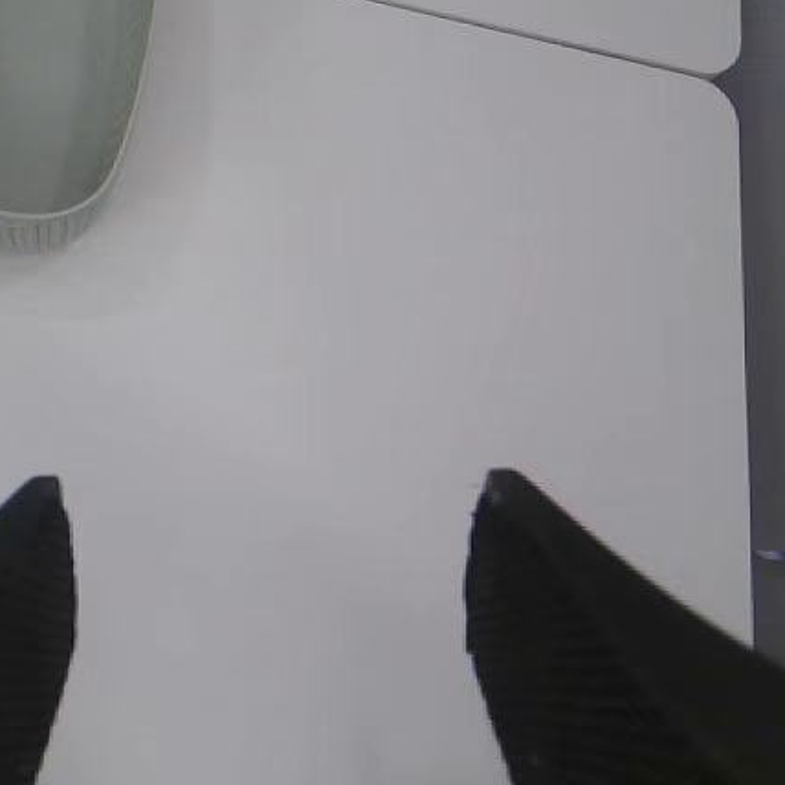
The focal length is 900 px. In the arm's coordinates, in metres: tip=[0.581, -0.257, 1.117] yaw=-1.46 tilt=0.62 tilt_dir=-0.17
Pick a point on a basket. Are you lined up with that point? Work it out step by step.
Basket: pixel (22, 0)
Going straight down, the gripper lands at: (123, 475)
Offset right in the picture ≈ -0.058 m
Offset up in the picture ≈ 0.256 m
Picture right, in the arm's axes = (cos(yaw), sin(yaw)) = (cos(-1.46), sin(-1.46)) = (0.111, -0.994)
Picture up, in the arm's axes = (-sin(yaw), cos(yaw)) = (0.994, 0.111)
Move = offset right * picture right + offset up * picture up = -0.058 * (0.111, -0.994) + 0.256 * (0.994, 0.111) = (0.248, 0.086) m
Target = tip + move = (0.581, -0.257) + (0.248, 0.086) = (0.829, -0.171) m
Distance to move = sqrt(0.248^2 + 0.086^2) = 0.262 m
Lined up (within 0.02 m)? 0.262 >= 0.02, so no
